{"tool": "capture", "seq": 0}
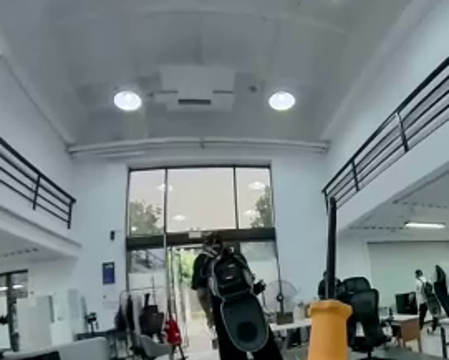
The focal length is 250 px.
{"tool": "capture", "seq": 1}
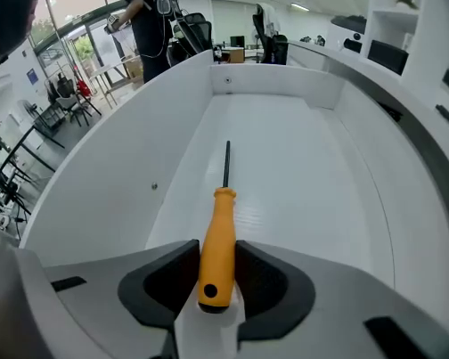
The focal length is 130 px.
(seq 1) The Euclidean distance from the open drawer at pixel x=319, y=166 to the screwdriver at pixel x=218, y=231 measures 0.14 meters.
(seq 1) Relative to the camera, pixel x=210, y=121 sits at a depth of 0.21 meters.
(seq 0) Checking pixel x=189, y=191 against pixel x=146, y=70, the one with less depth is pixel x=146, y=70.
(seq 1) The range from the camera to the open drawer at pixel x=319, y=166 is 0.14 meters.
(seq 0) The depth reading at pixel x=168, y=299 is 4.88 meters.
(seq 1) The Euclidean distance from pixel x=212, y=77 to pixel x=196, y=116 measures 0.13 meters.
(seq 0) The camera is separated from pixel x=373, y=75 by 4.25 meters.
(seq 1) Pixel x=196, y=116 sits 0.20 meters from the camera.
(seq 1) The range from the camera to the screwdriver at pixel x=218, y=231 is 0.10 meters.
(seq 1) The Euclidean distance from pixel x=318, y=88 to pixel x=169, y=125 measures 0.30 meters.
